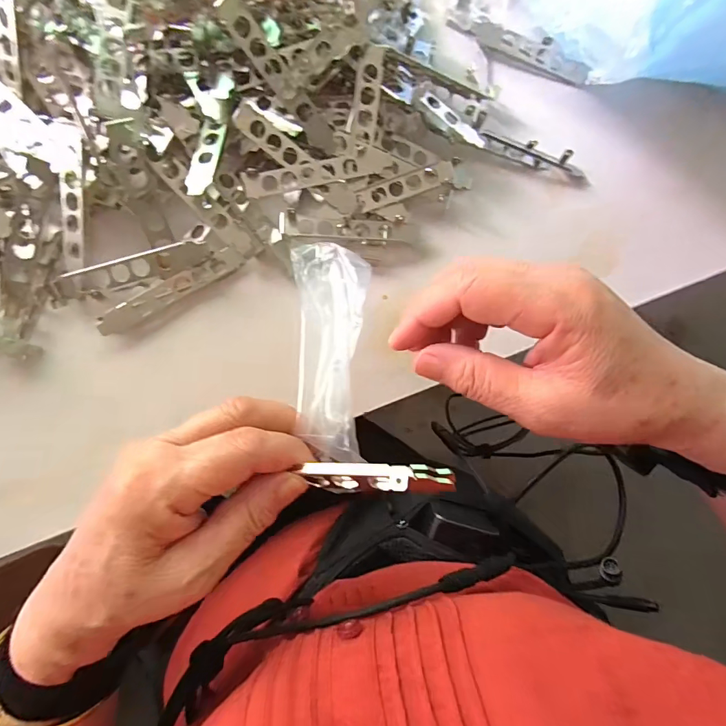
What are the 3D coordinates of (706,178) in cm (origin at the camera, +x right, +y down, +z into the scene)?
(37.9, -20.3, 44.8)

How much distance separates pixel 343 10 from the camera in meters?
0.309

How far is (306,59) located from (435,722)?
415 mm

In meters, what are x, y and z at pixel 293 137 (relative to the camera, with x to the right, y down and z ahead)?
(-0.055, -0.177, 0.320)

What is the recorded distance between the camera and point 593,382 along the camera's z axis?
176 mm

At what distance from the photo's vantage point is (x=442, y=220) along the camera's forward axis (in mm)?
363

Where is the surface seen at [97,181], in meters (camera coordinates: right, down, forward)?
(-0.199, -0.136, 0.305)

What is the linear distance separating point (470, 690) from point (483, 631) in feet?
0.088

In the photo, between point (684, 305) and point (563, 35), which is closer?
point (563, 35)

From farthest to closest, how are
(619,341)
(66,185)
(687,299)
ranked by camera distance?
1. (687,299)
2. (66,185)
3. (619,341)

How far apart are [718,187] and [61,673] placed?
0.667m

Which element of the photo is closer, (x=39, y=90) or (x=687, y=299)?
(x=39, y=90)

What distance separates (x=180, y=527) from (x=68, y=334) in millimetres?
224

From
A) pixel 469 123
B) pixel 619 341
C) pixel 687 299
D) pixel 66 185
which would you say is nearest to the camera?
pixel 619 341

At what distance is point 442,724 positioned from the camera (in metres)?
0.167

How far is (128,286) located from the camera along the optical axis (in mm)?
318

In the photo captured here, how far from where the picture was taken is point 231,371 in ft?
1.114

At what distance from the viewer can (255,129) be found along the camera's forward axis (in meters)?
0.317

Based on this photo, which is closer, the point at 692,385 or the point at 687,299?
the point at 692,385

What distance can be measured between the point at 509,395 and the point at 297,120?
0.269 m

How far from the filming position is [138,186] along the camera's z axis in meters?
0.305

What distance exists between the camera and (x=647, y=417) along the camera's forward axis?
17.8 cm

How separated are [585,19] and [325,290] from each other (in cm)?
34.0
